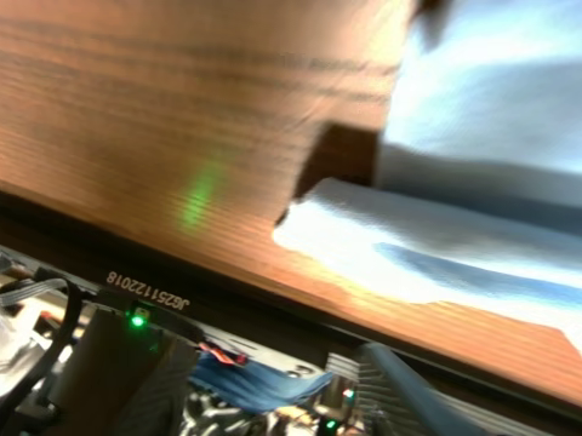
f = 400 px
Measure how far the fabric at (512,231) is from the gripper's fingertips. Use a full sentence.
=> The fabric at (512,231) lies roughly 6.1cm from the fingertips.
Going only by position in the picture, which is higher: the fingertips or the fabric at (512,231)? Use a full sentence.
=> In the picture, the fabric at (512,231) appears higher than the fingertips.
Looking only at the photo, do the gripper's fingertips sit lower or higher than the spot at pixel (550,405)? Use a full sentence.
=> In the photo, the gripper's fingertips appear higher than the spot at pixel (550,405).
